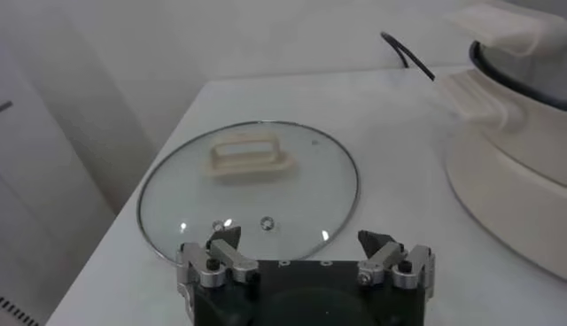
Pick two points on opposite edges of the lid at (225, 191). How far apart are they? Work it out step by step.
Real size: about 27.3 cm
Edge pixels: (141, 193), (358, 188)
Apparent size = sqrt((358 - 141)^2 + (193 - 188)^2) = 217 px
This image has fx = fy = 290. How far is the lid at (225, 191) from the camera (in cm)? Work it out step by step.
Distance from the camera = focal length * real size / apparent size = 290 * 27.3 / 217 = 36.5 cm
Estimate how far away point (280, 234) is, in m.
0.306
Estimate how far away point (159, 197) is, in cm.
36.3
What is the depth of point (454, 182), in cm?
33.1
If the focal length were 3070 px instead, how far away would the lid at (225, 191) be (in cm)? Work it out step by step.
Distance from the camera = focal length * real size / apparent size = 3070 * 27.3 / 217 = 386.2 cm
